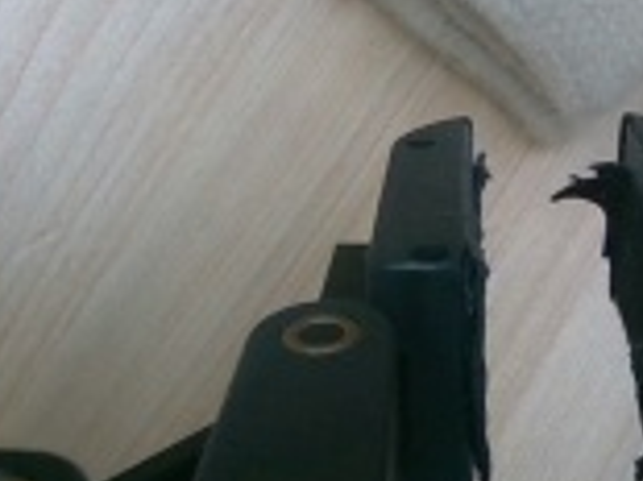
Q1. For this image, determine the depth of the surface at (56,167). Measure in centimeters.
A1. 20.6

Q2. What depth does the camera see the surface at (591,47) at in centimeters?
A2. 17.5

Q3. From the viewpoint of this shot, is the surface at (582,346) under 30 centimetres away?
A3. Yes.

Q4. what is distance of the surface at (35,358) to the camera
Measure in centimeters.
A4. 20.2

